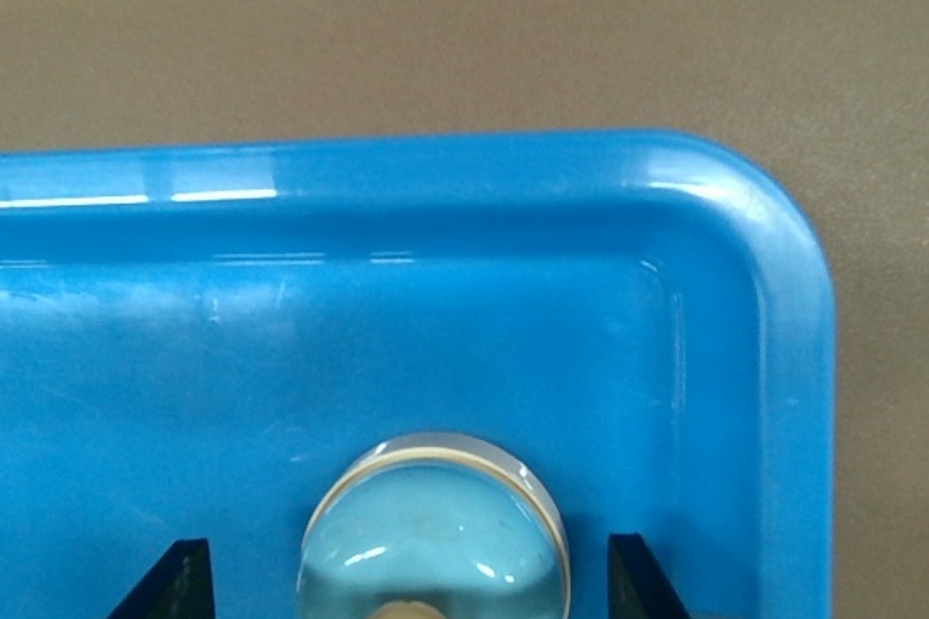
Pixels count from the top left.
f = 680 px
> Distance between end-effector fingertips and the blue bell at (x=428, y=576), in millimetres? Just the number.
34
